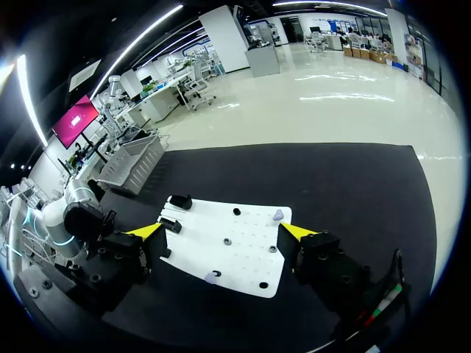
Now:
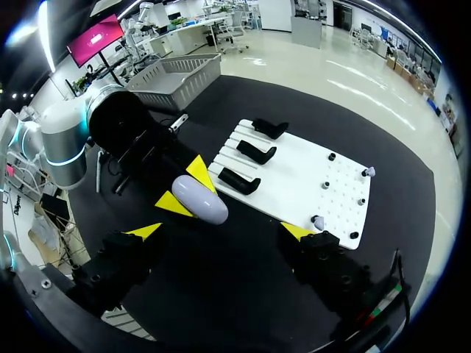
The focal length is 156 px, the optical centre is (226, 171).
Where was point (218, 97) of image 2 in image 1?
[159, 177]
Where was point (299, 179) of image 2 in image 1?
[205, 240]
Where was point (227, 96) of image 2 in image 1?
[165, 174]
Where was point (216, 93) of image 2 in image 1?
[159, 172]
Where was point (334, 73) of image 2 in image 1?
[299, 91]
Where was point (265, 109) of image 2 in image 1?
[188, 180]
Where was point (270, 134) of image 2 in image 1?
[182, 206]
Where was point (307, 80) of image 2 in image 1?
[275, 110]
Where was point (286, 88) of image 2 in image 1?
[210, 149]
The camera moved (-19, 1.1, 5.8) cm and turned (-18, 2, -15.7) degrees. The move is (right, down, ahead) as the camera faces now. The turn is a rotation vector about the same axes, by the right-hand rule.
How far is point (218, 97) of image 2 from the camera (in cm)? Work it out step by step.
Same point in image 1: (159, 177)
Lens distortion: too large to triangulate
Estimated depth ≈ 38.4 cm
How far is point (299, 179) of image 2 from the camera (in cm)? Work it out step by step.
Same point in image 1: (205, 240)
Lens distortion: too large to triangulate
Estimated depth ≈ 23.5 cm
